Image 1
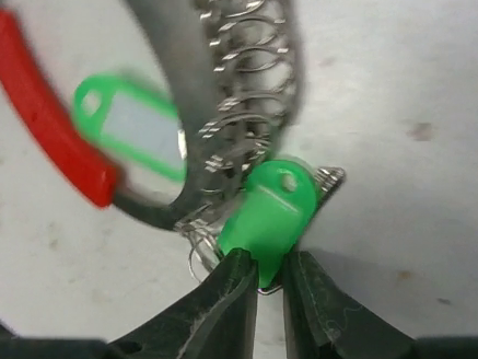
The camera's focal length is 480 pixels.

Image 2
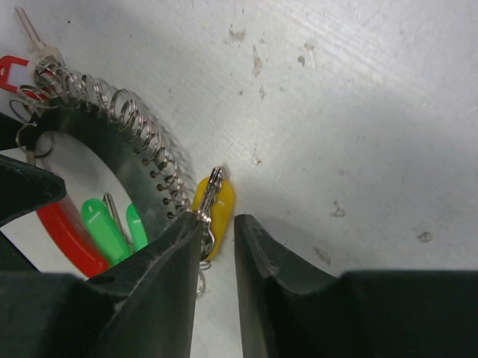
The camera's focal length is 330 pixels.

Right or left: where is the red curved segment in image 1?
left

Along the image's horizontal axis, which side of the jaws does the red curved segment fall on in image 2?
left

